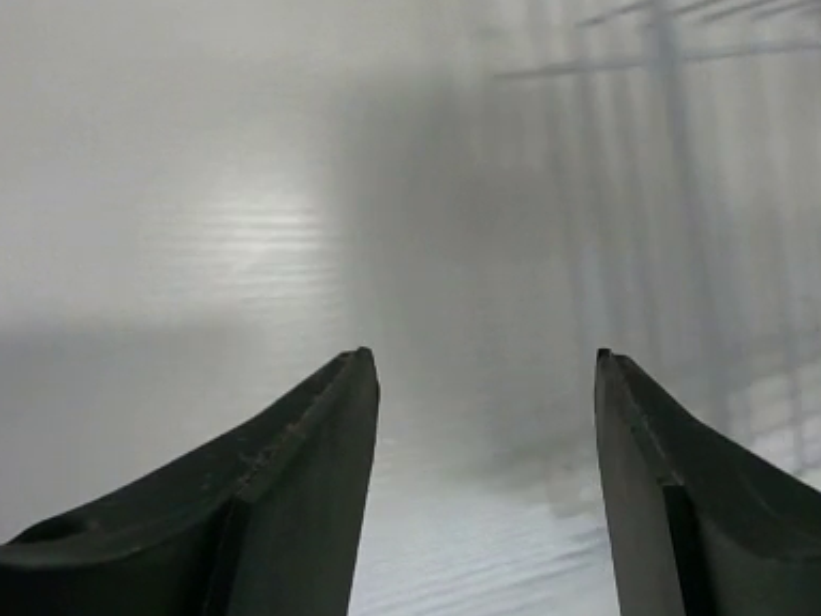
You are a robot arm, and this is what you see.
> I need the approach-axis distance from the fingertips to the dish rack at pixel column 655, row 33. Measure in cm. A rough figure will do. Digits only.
23
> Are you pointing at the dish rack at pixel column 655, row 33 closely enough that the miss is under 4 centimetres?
no
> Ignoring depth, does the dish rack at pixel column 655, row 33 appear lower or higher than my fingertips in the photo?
higher
